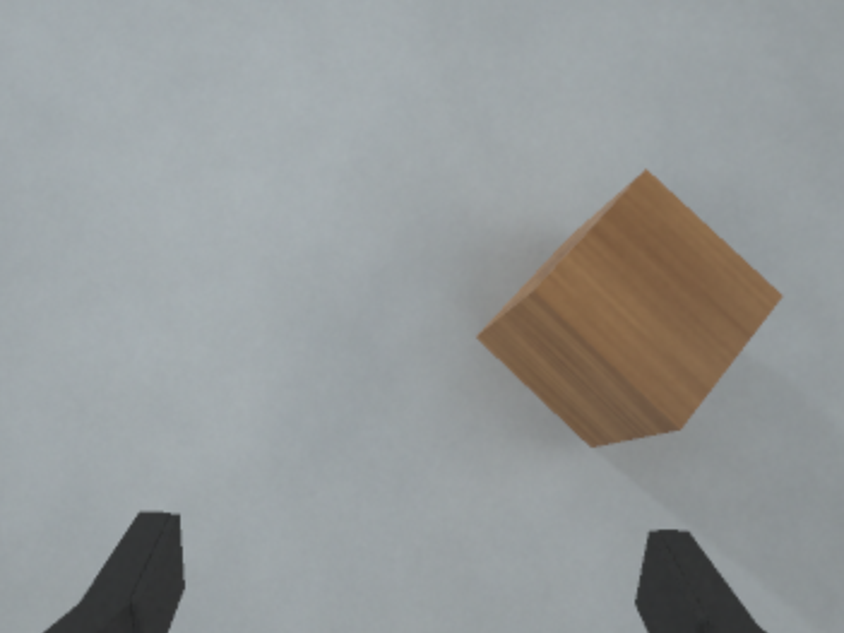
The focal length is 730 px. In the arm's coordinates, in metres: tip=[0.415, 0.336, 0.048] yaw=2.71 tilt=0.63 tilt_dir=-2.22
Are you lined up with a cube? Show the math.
Cube: pixel (631, 318)
Where the gripper would land if it went straight down: (372, 548)
Gap right in the picture ≈ 0.059 m
Gap up in the picture ≈ 0.063 m
Picture right, in the arm's axes = (cos(yaw), sin(yaw)) = (cos(2.71), sin(2.71)) = (-0.908, 0.418)
Picture up, in the arm's axes = (-sin(yaw), cos(yaw)) = (-0.418, -0.908)
Move = gap right × picture right + gap up × picture up = 0.059 × (-0.908, 0.418) + 0.063 × (-0.418, -0.908) = (-0.080, -0.033) m
Target = tip + move = (0.415, 0.336) + (-0.080, -0.033) = (0.335, 0.303) m
Distance to move = √((-0.080)² + (-0.033)²) = 0.087 m
Lined up (within 0.02 m)? 0.087 ≥ 0.02, so no
